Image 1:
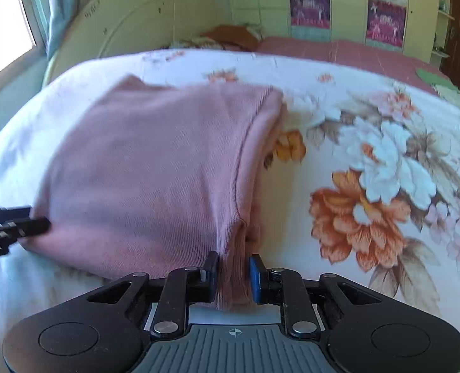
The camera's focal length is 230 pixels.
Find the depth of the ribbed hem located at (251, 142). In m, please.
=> 0.184 meters
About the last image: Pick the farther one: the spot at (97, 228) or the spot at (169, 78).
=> The spot at (169, 78)
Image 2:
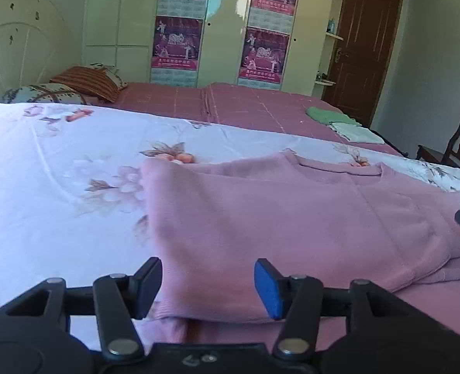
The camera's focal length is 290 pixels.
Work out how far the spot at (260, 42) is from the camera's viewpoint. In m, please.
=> 2.184 meters
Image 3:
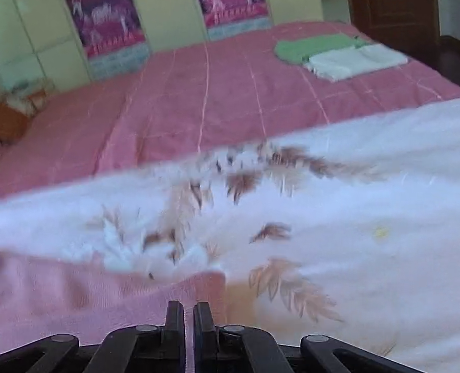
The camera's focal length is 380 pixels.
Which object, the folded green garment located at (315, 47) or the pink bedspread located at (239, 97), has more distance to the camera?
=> The folded green garment
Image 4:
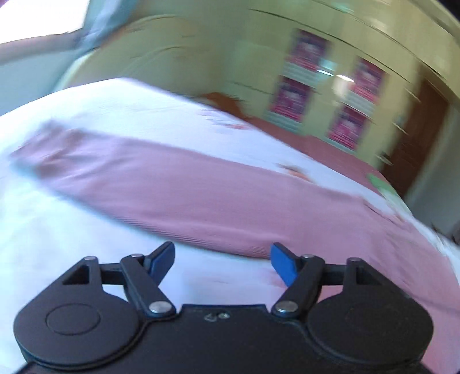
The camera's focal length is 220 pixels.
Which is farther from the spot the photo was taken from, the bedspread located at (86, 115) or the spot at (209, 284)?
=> The bedspread located at (86, 115)
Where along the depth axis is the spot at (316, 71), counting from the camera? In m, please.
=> 1.866 meters
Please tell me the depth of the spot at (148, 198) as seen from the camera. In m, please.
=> 0.212 meters
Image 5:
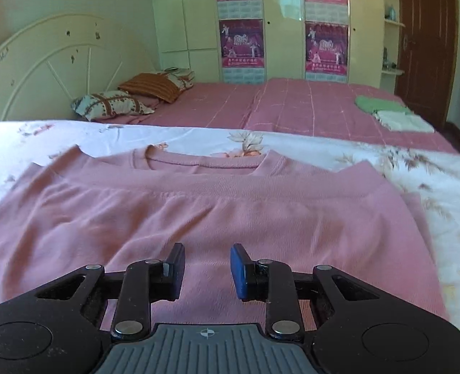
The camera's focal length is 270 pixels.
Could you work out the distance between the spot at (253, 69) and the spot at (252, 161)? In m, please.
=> 2.092 meters
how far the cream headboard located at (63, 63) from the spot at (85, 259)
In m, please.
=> 1.371 meters
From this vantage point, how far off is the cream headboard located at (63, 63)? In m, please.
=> 1.099 meters
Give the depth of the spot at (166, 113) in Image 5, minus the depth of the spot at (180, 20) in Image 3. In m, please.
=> -0.673 meters
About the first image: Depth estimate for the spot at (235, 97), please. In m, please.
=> 0.239 meters
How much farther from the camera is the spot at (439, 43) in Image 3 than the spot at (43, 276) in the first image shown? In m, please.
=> 2.481 meters
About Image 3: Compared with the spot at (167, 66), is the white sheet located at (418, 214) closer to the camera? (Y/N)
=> Y
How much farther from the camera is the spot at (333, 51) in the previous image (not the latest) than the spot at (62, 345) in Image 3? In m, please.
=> 1.599 meters
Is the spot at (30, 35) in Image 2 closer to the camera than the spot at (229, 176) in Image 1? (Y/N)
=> N
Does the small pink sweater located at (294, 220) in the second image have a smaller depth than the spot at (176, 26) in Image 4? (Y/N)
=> Y
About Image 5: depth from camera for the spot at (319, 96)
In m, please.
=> 1.357 meters
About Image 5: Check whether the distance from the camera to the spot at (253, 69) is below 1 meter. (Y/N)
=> N
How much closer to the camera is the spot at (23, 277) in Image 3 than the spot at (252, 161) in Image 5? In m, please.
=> 0.110 meters
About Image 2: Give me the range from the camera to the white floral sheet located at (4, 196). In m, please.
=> 0.213 meters
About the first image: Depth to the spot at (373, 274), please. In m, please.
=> 0.132 meters
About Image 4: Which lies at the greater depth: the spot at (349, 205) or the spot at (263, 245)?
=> The spot at (349, 205)
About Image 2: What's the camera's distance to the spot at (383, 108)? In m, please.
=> 3.170 meters
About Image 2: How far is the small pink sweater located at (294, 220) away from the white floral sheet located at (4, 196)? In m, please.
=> 0.282 meters
